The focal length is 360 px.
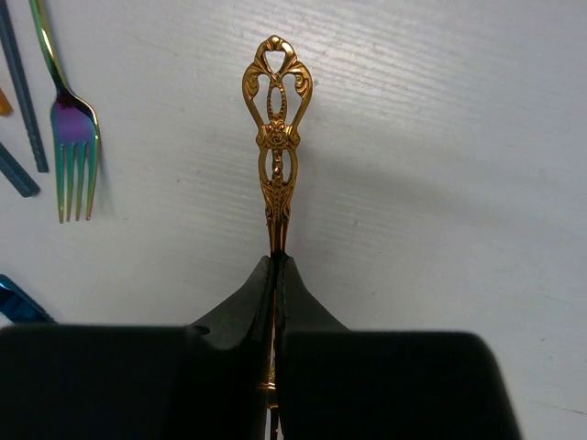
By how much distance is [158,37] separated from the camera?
0.164 metres

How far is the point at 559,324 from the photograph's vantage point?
0.626 ft

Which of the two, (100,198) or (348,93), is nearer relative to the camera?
(348,93)

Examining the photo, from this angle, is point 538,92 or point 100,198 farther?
point 100,198

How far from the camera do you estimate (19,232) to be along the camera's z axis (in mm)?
196

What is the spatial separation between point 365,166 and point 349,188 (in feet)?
0.043

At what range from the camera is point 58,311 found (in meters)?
0.209

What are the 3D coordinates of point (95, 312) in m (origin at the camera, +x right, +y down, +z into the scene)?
(-0.115, 0.050, 0.207)

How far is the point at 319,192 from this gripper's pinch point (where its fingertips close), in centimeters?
4.9

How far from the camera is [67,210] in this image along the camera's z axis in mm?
178

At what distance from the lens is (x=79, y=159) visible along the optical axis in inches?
7.11

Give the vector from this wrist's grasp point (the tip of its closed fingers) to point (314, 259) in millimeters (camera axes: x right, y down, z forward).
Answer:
(17, 1, 40)

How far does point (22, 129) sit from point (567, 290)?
0.292 m

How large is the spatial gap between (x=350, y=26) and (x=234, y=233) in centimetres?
11.2

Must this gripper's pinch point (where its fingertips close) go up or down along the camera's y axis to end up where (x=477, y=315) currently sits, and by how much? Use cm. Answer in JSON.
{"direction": "down", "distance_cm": 3.2}

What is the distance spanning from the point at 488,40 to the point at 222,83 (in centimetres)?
12.1

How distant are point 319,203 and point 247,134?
0.049 meters

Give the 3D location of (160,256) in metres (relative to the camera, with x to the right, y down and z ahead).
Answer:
(-0.072, 0.017, 0.194)

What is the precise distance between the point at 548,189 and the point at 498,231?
0.030 meters

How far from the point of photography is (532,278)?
0.185 metres

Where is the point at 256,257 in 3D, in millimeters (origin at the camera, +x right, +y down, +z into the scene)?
(-20, 17, 191)

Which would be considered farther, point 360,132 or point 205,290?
point 205,290

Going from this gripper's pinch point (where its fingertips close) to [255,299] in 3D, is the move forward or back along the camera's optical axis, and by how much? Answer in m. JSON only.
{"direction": "back", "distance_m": 0.053}

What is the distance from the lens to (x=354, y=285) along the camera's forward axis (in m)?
0.192

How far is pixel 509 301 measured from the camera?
189 millimetres
